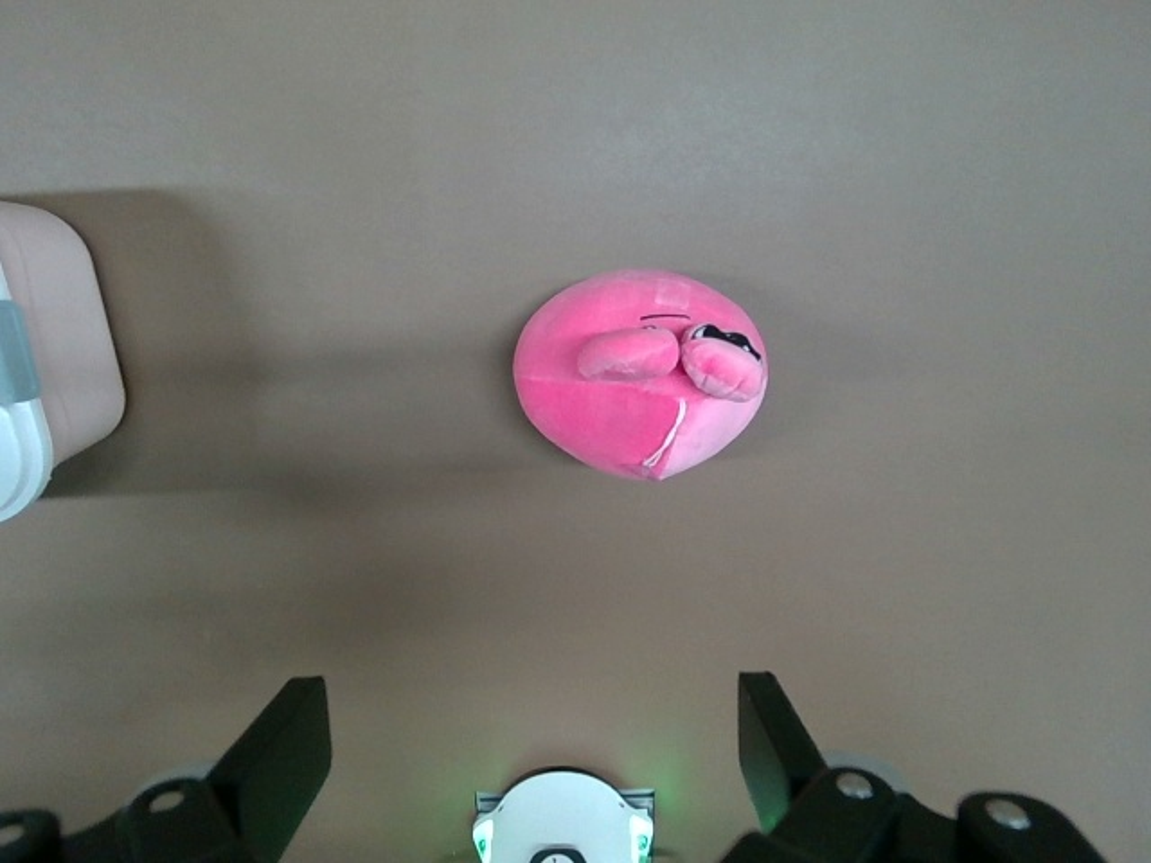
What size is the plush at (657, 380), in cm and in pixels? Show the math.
Real size ~ 17.5 cm
Edge pixels: (531, 317), (747, 425)
Size in the image = sqrt((747 - 531)**2 + (425 - 317)**2) = 241 px
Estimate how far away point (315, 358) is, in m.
0.592
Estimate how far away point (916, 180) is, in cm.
55.3
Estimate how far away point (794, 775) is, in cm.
11.5
